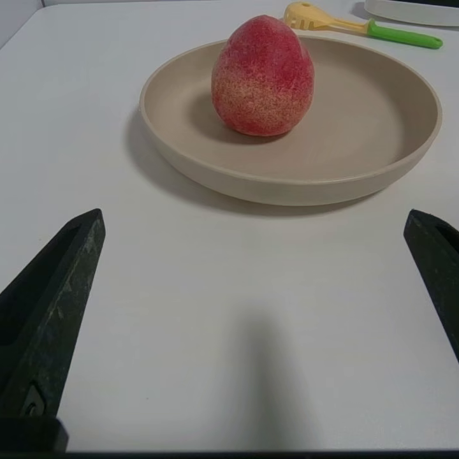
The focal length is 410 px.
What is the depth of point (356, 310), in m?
0.208
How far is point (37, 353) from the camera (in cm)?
7.6
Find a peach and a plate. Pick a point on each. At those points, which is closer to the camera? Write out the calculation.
Peach: at (262, 83), depth ≈ 26.0 cm
Plate: at (361, 138), depth ≈ 30.0 cm
Compare the depths: 26.0 < 30.0
Closer: peach
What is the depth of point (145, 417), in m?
0.175
